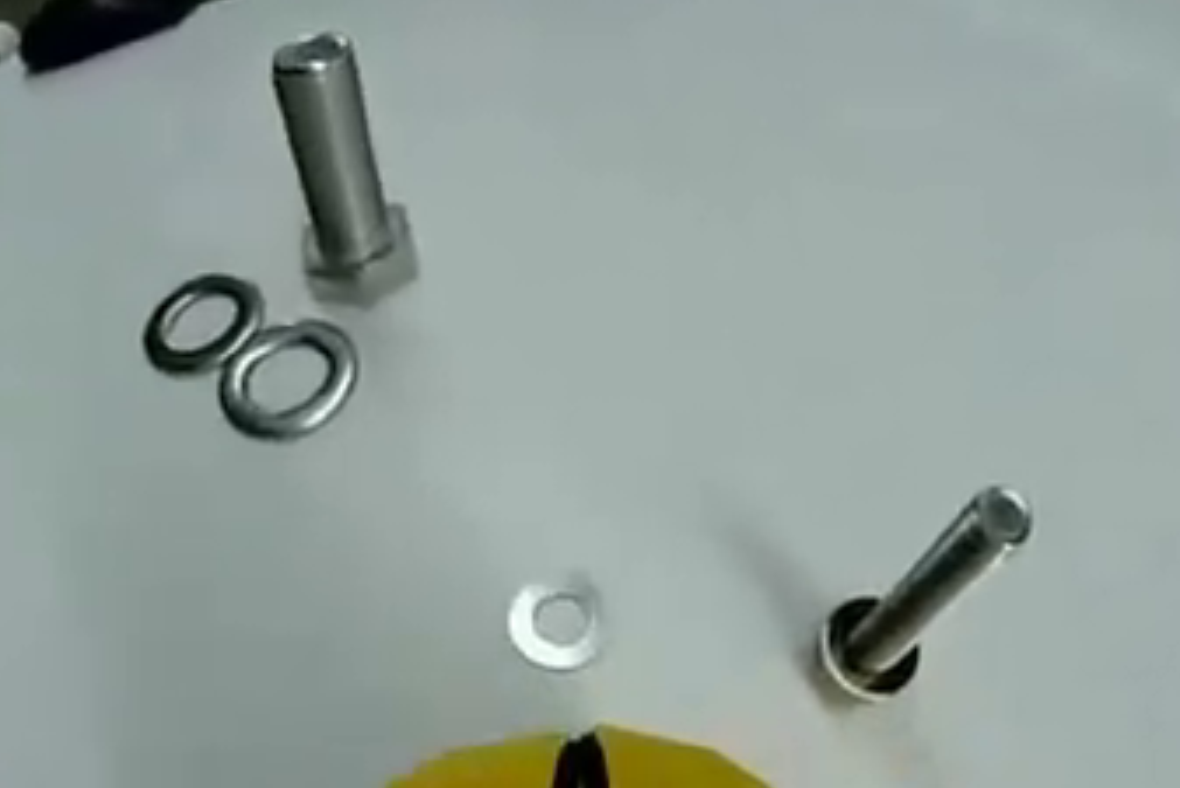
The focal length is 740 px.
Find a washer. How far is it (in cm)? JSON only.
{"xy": [558, 625], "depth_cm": 13.9}
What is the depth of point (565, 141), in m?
0.235
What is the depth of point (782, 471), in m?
0.158
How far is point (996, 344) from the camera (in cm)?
17.9
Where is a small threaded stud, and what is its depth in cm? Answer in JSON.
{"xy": [922, 597], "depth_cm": 9.6}
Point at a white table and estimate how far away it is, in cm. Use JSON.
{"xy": [849, 131], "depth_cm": 24.1}
